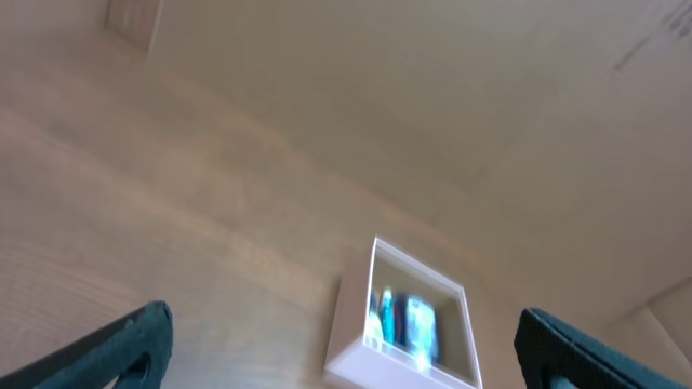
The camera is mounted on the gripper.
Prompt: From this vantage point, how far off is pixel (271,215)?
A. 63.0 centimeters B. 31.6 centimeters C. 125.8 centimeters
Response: A

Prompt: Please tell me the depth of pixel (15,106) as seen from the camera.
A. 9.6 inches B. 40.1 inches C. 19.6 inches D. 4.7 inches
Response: C

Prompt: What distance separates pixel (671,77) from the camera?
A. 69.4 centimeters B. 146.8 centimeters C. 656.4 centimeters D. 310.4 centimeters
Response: A

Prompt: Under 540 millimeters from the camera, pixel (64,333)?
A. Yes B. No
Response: A

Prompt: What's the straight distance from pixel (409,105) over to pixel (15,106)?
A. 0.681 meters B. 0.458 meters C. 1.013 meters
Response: A

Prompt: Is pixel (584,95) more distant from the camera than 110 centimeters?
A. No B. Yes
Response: A

